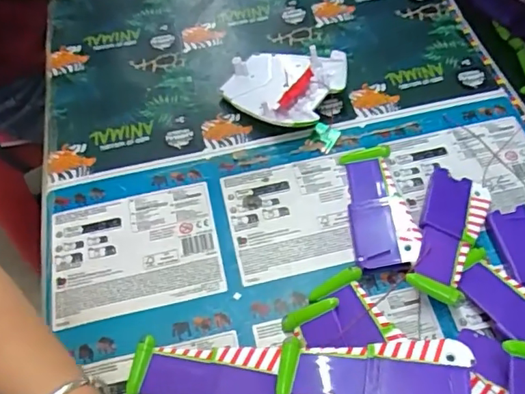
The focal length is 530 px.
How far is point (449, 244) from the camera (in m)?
0.409
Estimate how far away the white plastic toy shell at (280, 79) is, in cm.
51.6
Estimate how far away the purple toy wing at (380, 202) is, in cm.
44.2
